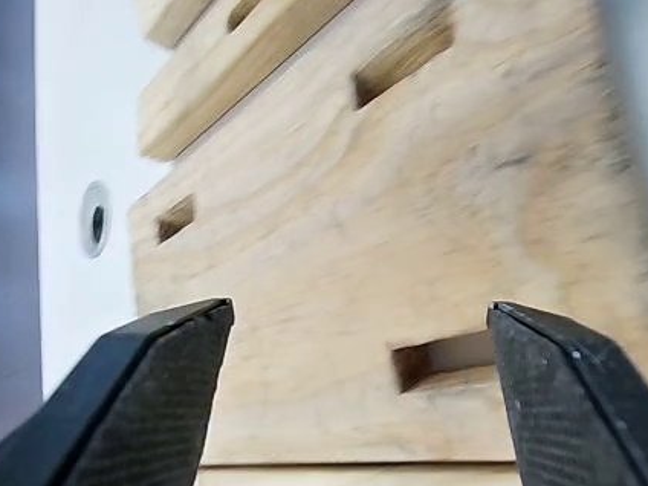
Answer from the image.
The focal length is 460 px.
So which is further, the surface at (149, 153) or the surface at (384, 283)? The surface at (149, 153).
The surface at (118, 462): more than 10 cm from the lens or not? No.
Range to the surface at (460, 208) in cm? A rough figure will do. Around 12 cm.
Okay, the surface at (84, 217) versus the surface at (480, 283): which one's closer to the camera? The surface at (480, 283).
